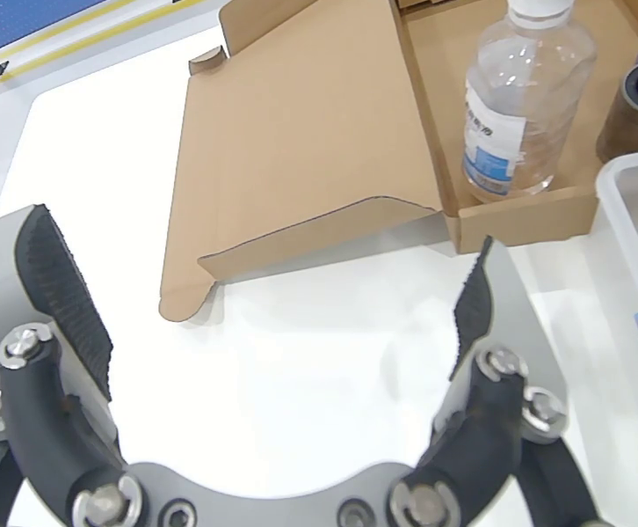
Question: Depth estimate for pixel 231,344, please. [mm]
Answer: 372

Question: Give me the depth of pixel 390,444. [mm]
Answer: 310

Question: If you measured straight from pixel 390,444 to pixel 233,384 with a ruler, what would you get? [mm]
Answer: 134

